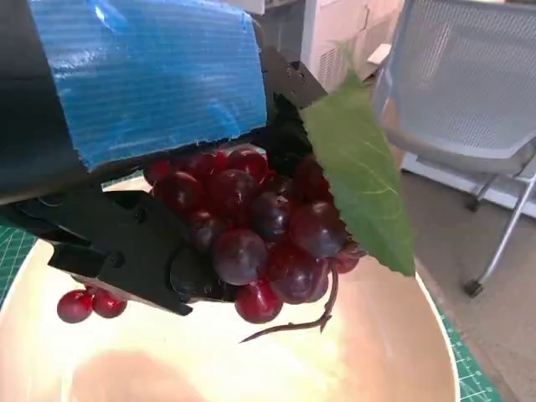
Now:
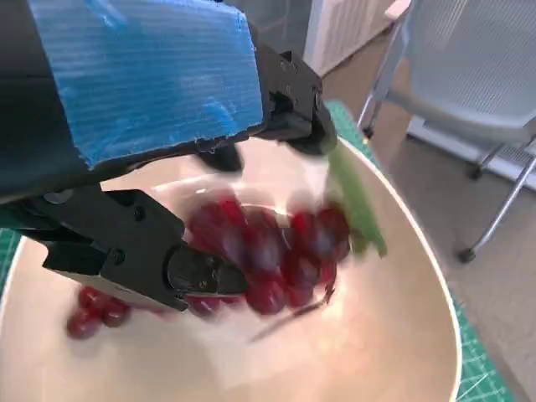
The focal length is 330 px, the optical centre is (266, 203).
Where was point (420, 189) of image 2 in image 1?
[419, 223]
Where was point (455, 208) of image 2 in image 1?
[456, 240]
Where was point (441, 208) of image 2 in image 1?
[443, 241]
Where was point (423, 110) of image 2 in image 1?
[414, 146]
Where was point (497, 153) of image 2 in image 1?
[491, 183]
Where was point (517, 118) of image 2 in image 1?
[505, 149]
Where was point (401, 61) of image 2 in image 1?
[388, 102]
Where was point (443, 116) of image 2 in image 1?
[434, 151]
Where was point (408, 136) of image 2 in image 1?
[403, 171]
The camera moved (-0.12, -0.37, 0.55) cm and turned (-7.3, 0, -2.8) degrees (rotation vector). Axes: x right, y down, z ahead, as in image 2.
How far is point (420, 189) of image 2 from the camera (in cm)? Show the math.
In image 1: (419, 223)
Lens distortion: small
With the camera's turn undone = (419, 223) rotated by (7.3, 0, 2.8) degrees = (419, 188)
Shift in x = 419 - 420 = -1 px, too small to triangulate
Depth: about 145.6 cm
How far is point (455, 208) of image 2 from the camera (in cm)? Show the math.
In image 1: (456, 240)
Lens distortion: small
With the camera's turn undone = (456, 240) rotated by (7.3, 0, 2.8) degrees = (454, 207)
Shift in x = 454 - 455 = -1 px, too small to triangulate
Depth: about 139.4 cm
